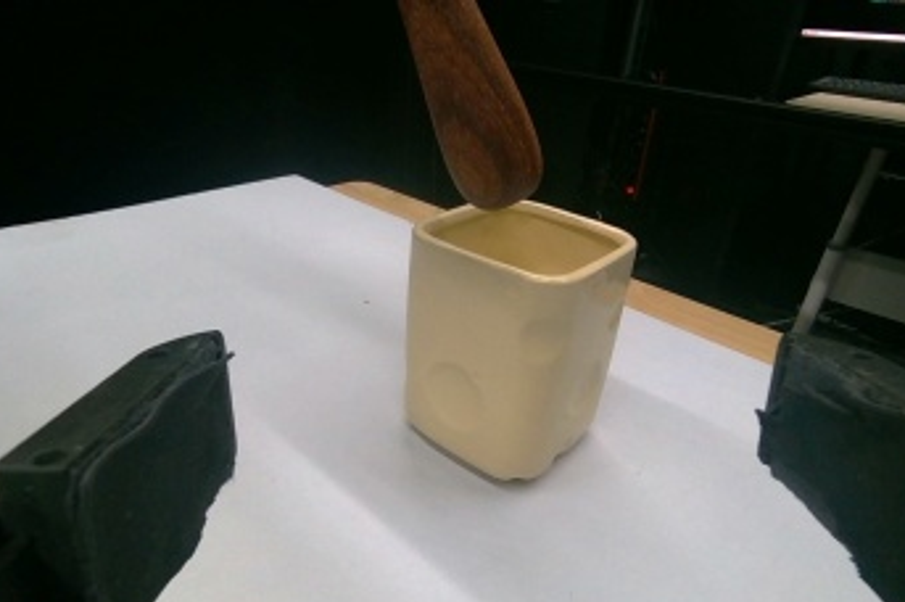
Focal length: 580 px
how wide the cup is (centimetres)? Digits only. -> 9.5
